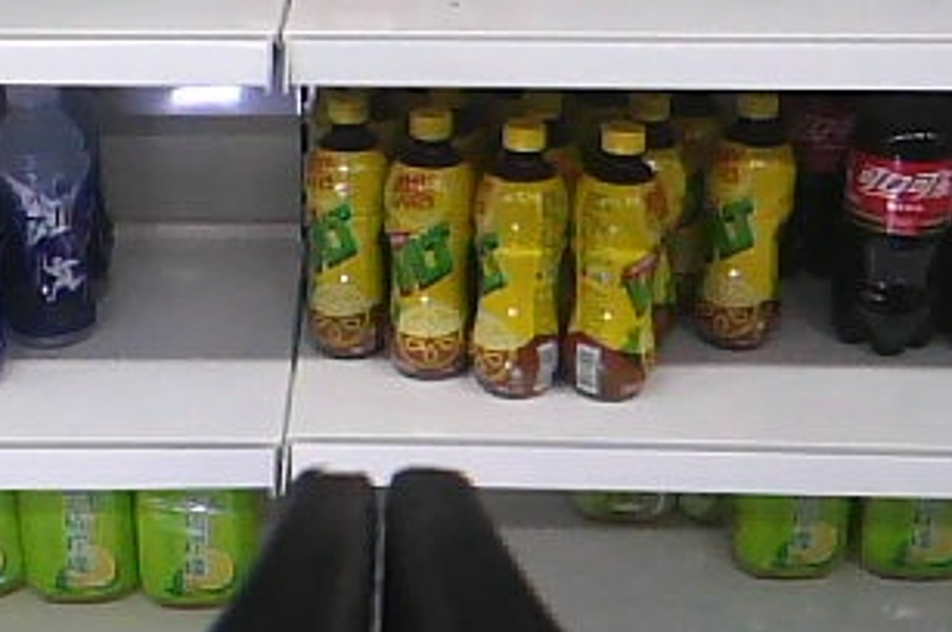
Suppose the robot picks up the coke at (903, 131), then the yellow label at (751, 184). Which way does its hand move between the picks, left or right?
left
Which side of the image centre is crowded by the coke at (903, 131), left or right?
right
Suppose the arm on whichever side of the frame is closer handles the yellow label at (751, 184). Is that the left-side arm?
no
